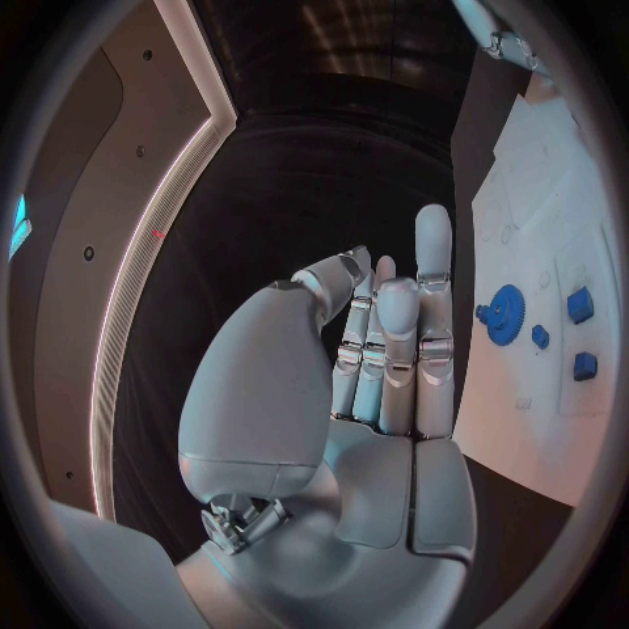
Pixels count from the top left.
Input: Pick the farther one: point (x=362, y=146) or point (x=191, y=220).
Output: Point (x=191, y=220)
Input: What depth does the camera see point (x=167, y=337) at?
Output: 0.83 meters
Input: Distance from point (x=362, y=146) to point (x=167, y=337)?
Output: 1.43 meters
